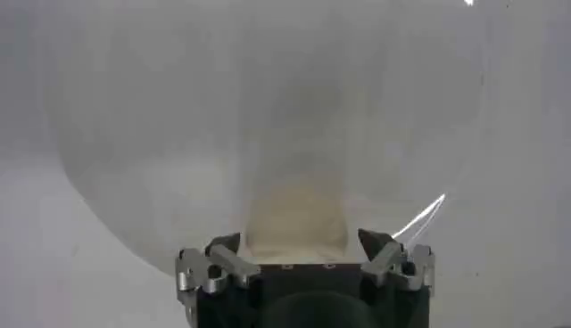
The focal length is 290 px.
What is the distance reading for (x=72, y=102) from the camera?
19.5cm

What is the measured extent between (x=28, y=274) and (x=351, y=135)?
0.263 m

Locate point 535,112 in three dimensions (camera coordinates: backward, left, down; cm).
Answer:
(-25.9, -22.4, -5.0)

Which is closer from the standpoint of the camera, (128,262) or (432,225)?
(128,262)

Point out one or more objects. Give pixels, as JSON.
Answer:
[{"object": "bun", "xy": [296, 219]}]

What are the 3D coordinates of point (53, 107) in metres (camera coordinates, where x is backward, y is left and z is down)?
(-0.194, 0.159, -0.041)

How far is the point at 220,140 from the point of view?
0.217m

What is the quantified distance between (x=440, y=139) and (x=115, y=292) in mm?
290

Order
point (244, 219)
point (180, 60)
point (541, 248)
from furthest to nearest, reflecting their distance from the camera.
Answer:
point (541, 248), point (244, 219), point (180, 60)

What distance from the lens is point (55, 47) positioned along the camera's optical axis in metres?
0.184

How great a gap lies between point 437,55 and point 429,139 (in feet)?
0.219

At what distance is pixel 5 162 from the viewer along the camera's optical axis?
0.196m

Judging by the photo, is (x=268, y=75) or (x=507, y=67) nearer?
(x=268, y=75)

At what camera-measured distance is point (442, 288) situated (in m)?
0.272

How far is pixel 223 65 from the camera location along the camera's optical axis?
0.683 feet

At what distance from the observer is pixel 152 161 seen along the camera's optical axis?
21.2 centimetres

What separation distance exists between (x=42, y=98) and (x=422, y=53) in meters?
0.277

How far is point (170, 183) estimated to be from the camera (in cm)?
21.6
